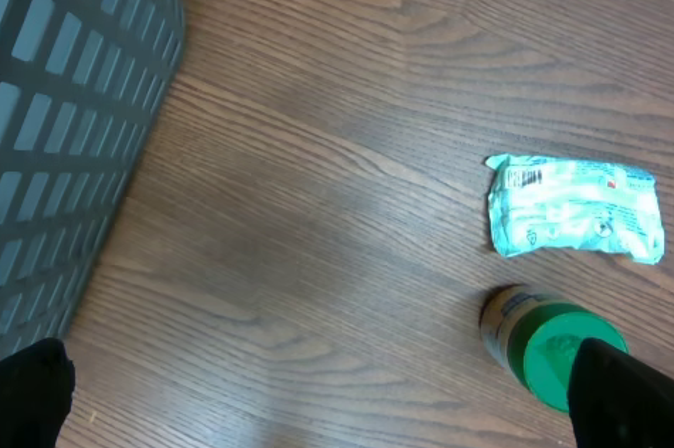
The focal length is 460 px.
Before I pick it up, is the green packet wider than 0.03 metres? Yes
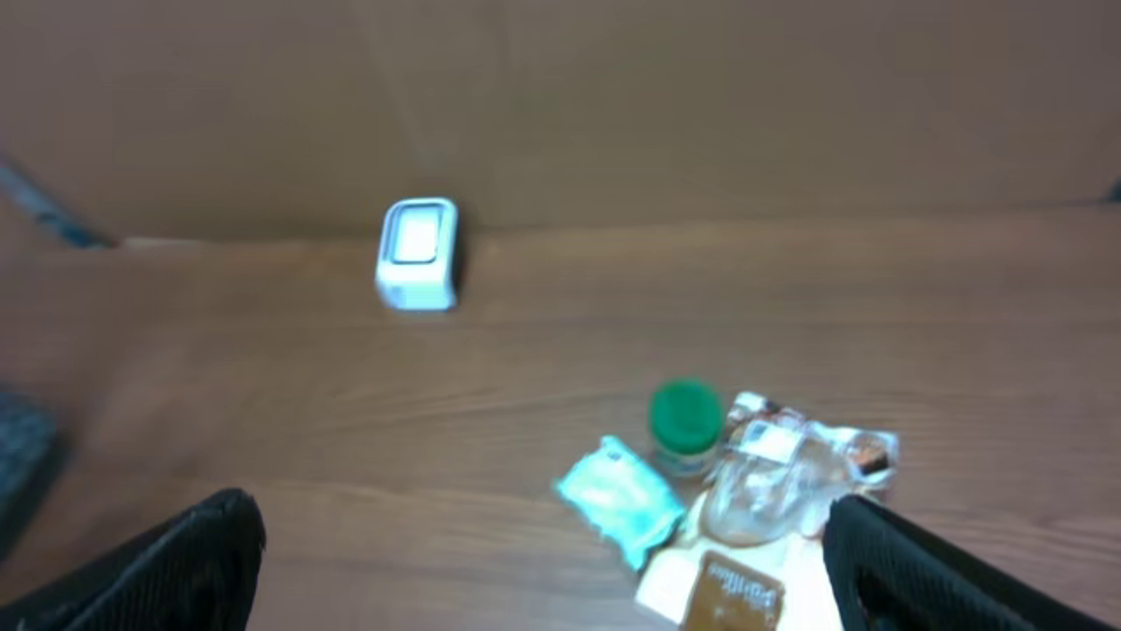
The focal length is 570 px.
Before I pick it up, is the green lid wider than 0.03 metres? Yes
